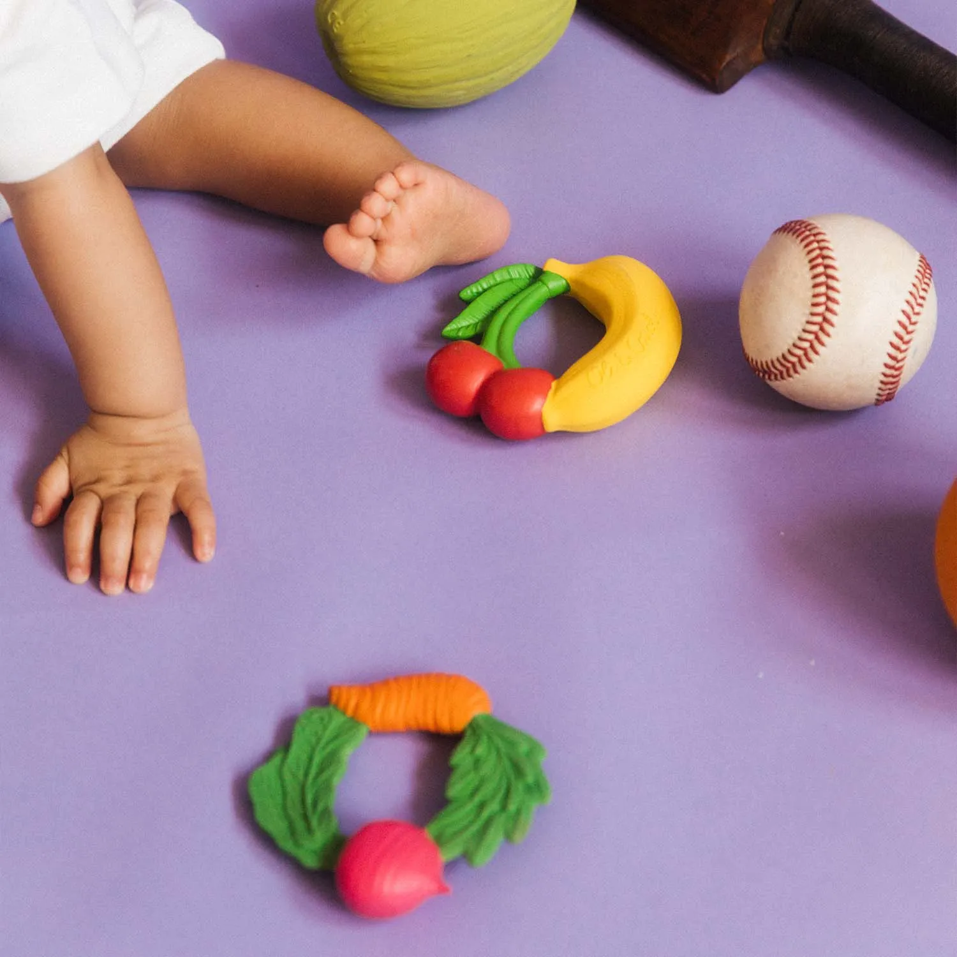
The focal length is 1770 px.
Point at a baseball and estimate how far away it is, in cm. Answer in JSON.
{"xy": [836, 311], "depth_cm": 64.8}
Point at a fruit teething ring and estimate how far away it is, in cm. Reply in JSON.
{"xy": [398, 846], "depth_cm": 56.7}
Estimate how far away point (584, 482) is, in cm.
67.7
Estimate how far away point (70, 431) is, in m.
0.695
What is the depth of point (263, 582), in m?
0.652
